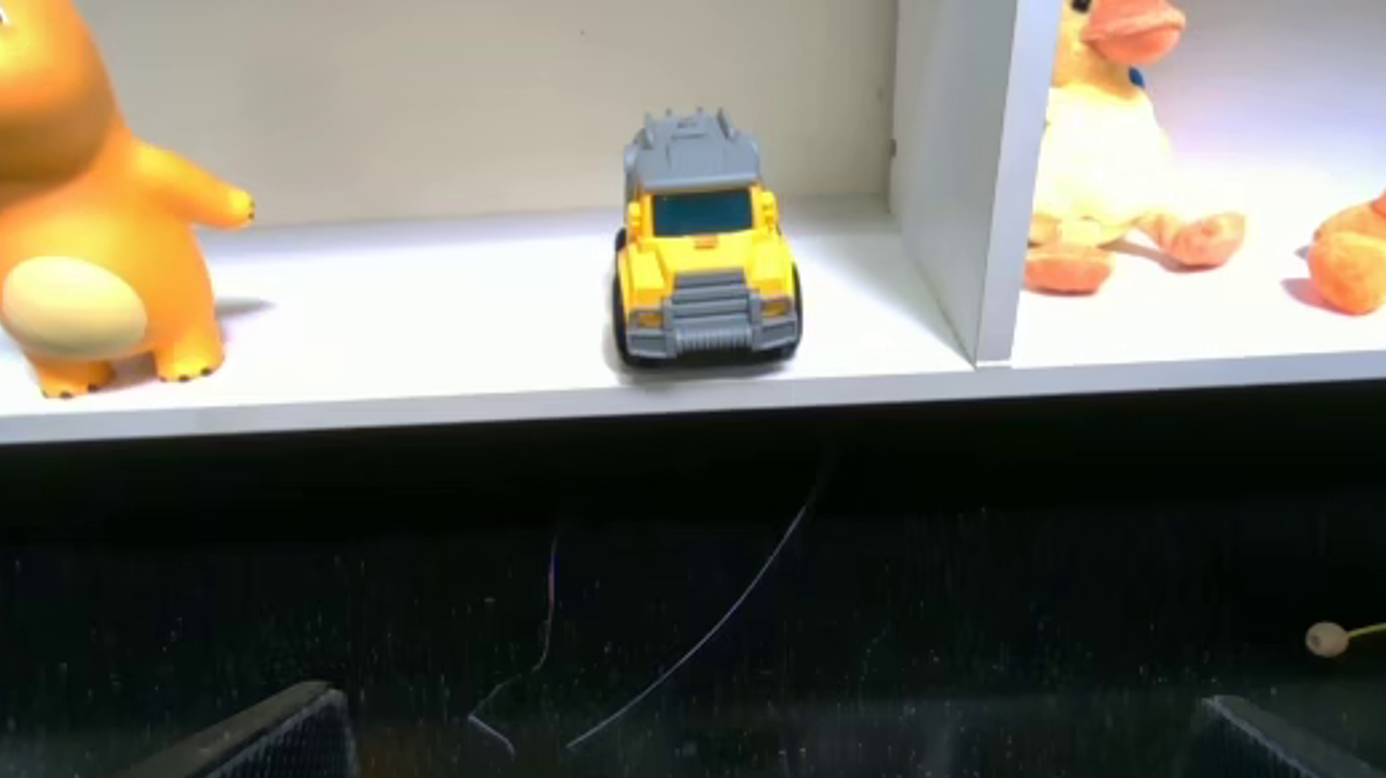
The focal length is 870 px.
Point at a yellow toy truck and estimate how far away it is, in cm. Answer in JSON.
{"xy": [710, 282], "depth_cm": 27.2}
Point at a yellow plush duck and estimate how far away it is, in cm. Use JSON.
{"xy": [1101, 191], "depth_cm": 34.4}
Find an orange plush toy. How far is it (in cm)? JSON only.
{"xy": [68, 201], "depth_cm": 27.4}
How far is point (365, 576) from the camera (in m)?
0.369
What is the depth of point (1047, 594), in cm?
33.8
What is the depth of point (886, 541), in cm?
37.1
